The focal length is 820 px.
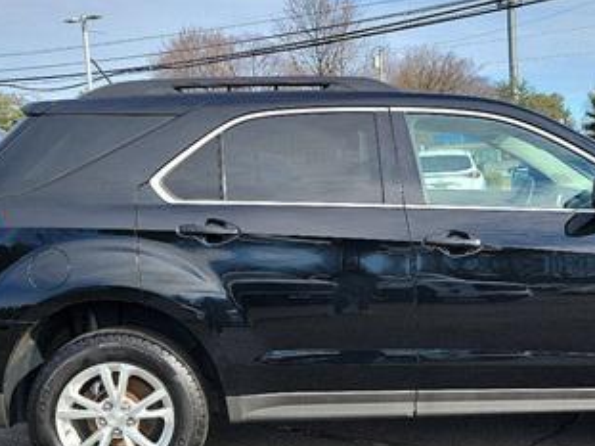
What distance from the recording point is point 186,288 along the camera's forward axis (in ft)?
12.1

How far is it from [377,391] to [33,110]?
81.5 inches

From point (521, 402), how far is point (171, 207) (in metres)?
1.81

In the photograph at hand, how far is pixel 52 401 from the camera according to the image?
3.76 meters

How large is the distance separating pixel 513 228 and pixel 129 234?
1700mm

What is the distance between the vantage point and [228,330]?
12.2 ft

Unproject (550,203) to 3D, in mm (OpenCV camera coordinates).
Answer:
(1153, -93, 3668)

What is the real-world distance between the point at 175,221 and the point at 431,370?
1.32 meters

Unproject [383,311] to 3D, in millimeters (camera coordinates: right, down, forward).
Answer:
(383, 391, 3633)

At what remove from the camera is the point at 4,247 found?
3832 millimetres

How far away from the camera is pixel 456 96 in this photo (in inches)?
153

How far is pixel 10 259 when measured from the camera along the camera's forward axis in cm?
383

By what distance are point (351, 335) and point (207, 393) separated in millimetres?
756

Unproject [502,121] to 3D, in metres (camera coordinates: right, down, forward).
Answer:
(0.95, -0.47, 3.78)

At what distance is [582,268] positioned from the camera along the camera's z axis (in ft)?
11.6

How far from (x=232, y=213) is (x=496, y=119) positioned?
4.21 ft

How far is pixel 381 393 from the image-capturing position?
12.1 feet

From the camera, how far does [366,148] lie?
3.81 meters
